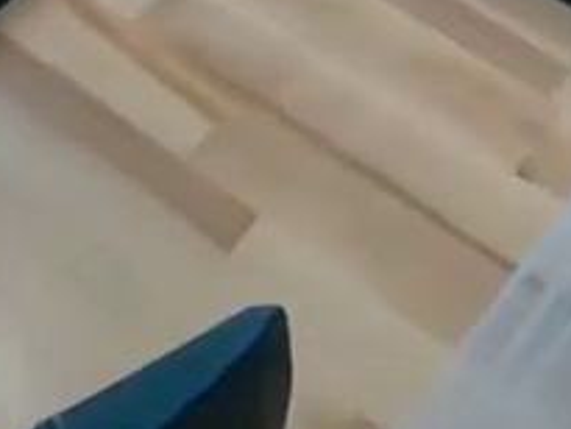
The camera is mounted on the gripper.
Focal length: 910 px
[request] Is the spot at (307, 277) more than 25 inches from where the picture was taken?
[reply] no
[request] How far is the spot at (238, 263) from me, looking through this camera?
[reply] roughly 17.2 inches
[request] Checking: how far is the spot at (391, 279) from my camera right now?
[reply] roughly 16.3 inches
